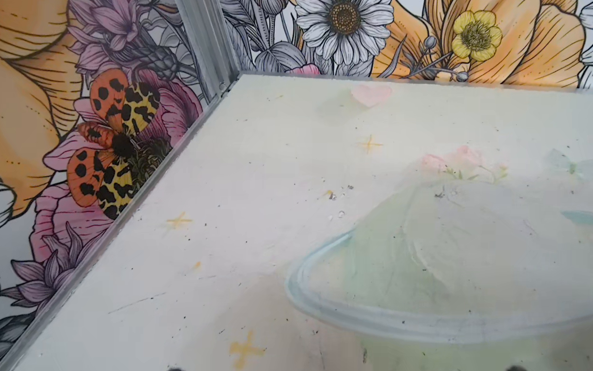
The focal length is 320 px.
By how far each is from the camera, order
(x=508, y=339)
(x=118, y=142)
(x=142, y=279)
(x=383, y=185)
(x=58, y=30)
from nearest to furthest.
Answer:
(x=508, y=339) → (x=142, y=279) → (x=383, y=185) → (x=58, y=30) → (x=118, y=142)

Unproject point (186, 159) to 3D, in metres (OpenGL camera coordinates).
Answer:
(-0.113, 0.024, -0.368)

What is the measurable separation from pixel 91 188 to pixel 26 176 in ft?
0.190

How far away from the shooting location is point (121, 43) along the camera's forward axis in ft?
1.264

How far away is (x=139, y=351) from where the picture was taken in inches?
9.14

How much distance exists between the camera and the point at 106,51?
14.55 inches

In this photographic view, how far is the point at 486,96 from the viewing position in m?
0.363

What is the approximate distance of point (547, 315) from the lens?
0.189 metres

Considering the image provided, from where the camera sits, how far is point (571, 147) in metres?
0.284

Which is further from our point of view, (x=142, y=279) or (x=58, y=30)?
(x=58, y=30)

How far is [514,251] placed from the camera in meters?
0.224

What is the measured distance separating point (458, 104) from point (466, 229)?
17.6cm

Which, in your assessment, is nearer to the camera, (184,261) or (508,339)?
(508,339)

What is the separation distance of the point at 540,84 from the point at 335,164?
1.006 ft

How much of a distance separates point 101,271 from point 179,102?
25.4 centimetres

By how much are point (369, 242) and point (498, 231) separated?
105 mm

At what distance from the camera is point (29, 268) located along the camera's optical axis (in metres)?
0.315

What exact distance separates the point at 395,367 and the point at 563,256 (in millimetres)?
153

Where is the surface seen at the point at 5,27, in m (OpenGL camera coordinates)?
(-0.217, 0.110, -0.290)

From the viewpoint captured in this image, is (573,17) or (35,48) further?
(573,17)

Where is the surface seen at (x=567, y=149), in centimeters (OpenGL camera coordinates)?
(26.9, 3.4, -28.4)

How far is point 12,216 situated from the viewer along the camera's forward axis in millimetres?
302

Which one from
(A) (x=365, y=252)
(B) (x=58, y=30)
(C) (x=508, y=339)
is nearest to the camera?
(C) (x=508, y=339)
